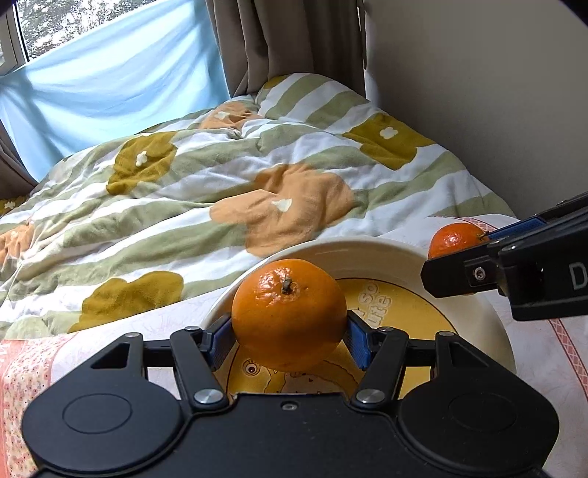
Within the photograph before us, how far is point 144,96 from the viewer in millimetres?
962

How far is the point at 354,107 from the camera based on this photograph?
73.2cm

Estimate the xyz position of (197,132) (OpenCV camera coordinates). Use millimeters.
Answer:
(-250, -332, 657)

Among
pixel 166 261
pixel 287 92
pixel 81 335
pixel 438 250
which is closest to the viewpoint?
pixel 438 250

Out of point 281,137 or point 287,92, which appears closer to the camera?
point 281,137

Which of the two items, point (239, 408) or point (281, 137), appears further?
point (281, 137)

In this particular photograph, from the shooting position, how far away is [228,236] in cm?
48.0

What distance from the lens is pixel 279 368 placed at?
12.8 centimetres

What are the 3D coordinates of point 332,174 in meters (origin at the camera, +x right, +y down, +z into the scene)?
(0.088, -0.168, 0.546)

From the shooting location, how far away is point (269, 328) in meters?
0.117

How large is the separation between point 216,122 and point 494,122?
2.800ft

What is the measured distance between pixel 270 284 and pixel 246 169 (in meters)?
0.520

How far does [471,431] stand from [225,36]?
1139 millimetres

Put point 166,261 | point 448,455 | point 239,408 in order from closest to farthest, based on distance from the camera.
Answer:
1. point 448,455
2. point 239,408
3. point 166,261

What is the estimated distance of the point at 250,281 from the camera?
0.132 meters

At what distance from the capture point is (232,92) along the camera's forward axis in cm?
98.2

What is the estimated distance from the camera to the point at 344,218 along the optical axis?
0.502 m

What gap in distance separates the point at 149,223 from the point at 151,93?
847 mm

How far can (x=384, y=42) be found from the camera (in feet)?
2.561

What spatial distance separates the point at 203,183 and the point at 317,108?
446mm

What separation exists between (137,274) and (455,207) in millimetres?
613

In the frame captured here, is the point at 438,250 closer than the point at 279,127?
Yes

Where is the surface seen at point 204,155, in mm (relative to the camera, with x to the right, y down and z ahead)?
(-203, -237, 600)
